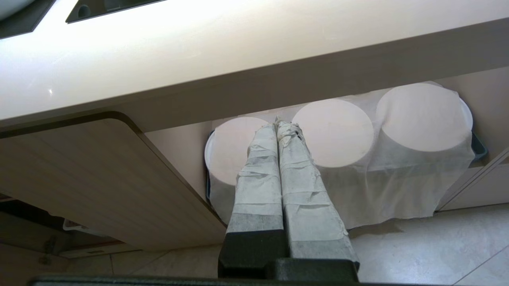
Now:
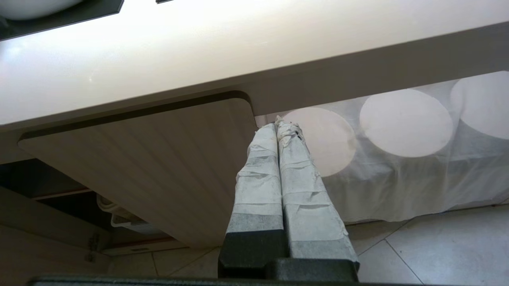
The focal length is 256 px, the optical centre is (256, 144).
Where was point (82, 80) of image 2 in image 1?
out of view
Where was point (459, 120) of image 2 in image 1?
[380, 131]
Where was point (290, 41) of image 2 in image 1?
[154, 67]
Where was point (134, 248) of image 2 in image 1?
[90, 251]
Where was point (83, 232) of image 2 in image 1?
[38, 235]
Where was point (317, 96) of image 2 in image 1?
[191, 116]
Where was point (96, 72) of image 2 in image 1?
out of view
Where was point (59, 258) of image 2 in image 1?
[8, 261]
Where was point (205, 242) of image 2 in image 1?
[155, 245]
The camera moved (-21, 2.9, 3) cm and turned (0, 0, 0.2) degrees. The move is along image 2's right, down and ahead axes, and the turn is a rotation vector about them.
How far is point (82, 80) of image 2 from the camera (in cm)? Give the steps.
In image 1: out of view, so can't triangulate
Depth by eye ≈ 40.5 cm
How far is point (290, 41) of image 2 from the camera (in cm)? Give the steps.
In image 1: (154, 67)
Lens distortion: small
Corrected for the turn = (154, 67) rotated by (0, 0, -0.2) degrees = (154, 67)
Parallax in x = 154 − 290 = -136 px
Pixels from centre = 154 − 256 = -102 px
Depth = (focal length × move right − pixels from centre × move ahead) ÷ parallax = (256 × (-21) − (-102) × 3) ÷ (-136) = (-5376 − (-306)) ÷ (-136) = -5070 ÷ (-136) = 37.3 cm
